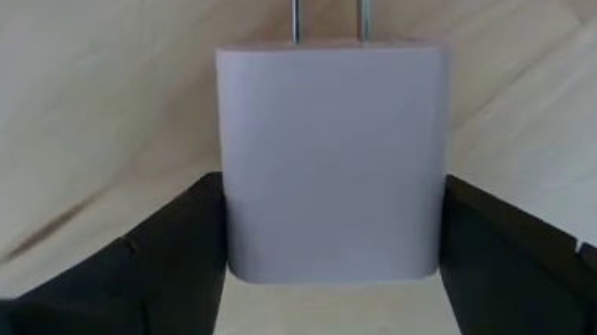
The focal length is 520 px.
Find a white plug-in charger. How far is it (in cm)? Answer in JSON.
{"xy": [332, 108], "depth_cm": 8.9}
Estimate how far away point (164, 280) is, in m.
0.064
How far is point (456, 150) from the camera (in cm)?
11.5
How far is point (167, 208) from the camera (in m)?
0.084
